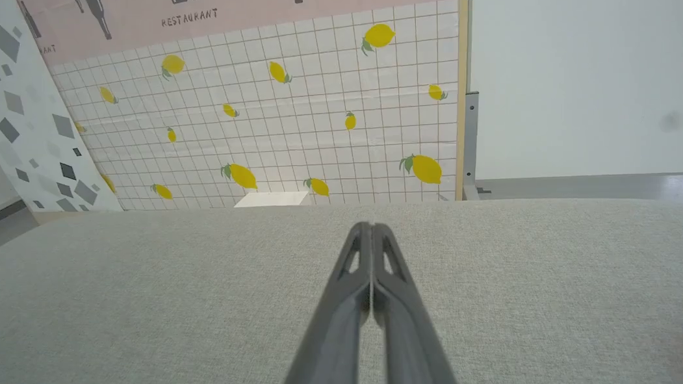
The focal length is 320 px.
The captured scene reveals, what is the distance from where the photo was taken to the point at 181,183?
1.11 m

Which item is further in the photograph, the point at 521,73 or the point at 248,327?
the point at 521,73

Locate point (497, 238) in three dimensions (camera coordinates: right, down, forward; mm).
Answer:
(162, 49, 322)

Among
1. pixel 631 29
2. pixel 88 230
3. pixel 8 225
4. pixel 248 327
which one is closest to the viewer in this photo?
pixel 248 327

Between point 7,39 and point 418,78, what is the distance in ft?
4.13

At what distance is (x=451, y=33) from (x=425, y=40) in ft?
0.19

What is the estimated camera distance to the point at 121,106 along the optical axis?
1.02 metres

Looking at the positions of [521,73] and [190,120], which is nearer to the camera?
[521,73]

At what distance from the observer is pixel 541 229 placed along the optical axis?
33.0cm

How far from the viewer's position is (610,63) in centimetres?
80.1

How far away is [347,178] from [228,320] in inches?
27.61

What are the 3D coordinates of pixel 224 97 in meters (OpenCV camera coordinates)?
(-0.326, -0.266, 0.927)

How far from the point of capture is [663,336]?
0.20 m

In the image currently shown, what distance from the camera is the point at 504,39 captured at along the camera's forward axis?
33.04 inches

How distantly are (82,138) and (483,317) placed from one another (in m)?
1.35

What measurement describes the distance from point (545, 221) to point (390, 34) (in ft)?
1.92

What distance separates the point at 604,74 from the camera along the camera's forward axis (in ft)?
2.68

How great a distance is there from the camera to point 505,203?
39.8 centimetres

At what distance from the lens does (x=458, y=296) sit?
258 millimetres

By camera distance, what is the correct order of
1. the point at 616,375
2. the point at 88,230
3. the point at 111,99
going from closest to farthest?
1. the point at 616,375
2. the point at 88,230
3. the point at 111,99

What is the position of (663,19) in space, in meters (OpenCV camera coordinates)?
(0.801, -0.432, 0.730)

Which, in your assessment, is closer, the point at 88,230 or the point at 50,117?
the point at 88,230

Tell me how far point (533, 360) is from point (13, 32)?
1.50 meters
